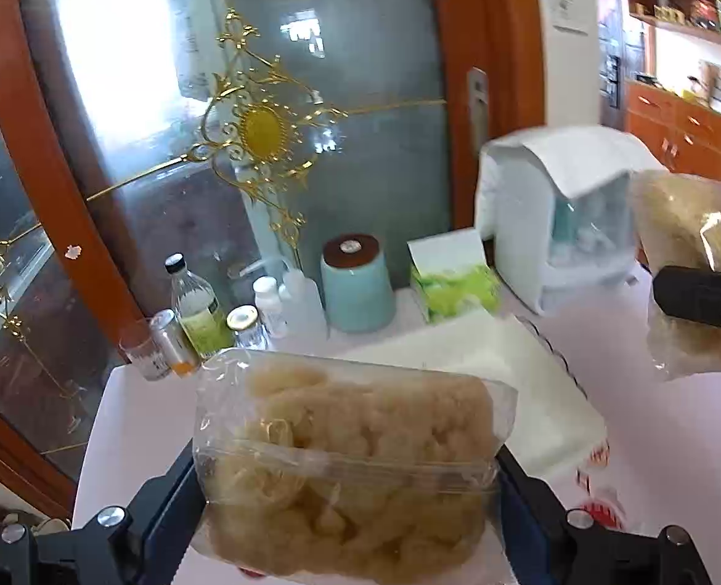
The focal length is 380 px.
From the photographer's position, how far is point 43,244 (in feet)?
1.639

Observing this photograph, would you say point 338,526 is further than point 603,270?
No

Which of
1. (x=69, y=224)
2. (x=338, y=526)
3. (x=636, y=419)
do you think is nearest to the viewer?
(x=338, y=526)

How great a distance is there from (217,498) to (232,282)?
57.6 cm

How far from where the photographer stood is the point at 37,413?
2.228 ft

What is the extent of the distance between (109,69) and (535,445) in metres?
0.763

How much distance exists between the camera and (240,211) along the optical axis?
1.857ft

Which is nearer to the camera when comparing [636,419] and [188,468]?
[188,468]

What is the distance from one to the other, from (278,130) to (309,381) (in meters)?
0.503

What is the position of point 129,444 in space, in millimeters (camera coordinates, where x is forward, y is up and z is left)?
(472, -227, 358)

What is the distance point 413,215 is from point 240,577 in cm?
60.7

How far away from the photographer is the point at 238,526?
0.077 m

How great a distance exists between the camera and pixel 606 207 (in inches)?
19.57

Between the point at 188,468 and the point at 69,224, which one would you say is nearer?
the point at 188,468

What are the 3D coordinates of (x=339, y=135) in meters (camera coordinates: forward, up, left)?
(0.544, 0.240, 0.030)

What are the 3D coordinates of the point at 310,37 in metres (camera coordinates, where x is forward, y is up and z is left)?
(0.448, 0.367, 0.064)

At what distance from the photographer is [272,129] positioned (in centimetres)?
50.5

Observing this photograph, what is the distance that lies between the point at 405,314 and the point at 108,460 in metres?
0.544

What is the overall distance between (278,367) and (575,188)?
0.467 m

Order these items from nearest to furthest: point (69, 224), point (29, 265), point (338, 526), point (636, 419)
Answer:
1. point (338, 526)
2. point (636, 419)
3. point (69, 224)
4. point (29, 265)

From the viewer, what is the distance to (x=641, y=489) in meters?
0.323

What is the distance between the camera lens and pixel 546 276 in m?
0.516

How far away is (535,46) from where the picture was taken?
18.95 inches
